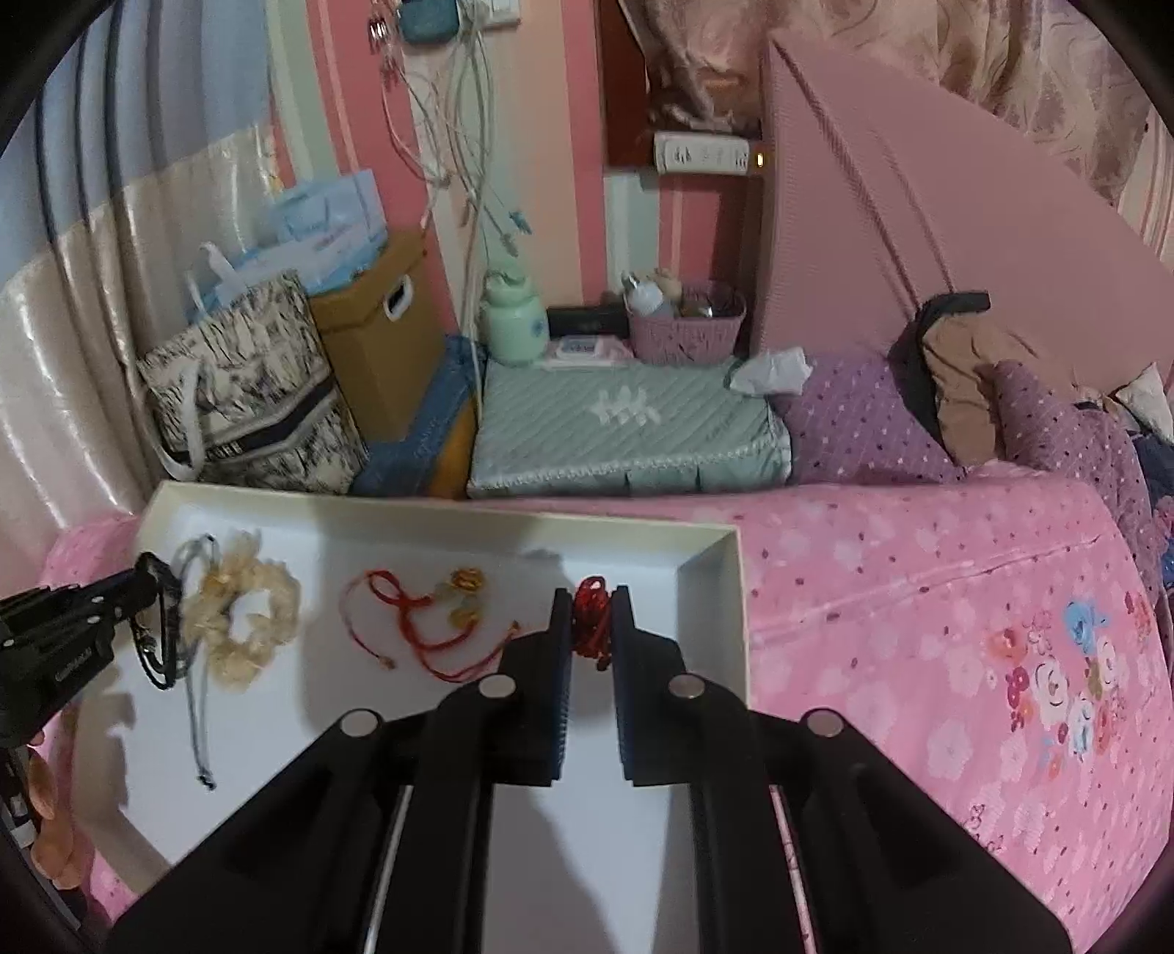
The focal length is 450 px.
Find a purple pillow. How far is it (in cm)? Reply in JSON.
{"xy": [866, 426], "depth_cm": 55.3}
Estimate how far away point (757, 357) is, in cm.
65.9
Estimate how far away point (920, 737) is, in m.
0.124
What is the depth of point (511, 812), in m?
0.129
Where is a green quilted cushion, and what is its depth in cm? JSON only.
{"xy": [623, 426], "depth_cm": 65.4}
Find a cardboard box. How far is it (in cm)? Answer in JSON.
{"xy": [381, 331], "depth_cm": 57.0}
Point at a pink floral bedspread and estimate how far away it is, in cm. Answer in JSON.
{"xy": [954, 588], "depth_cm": 15.9}
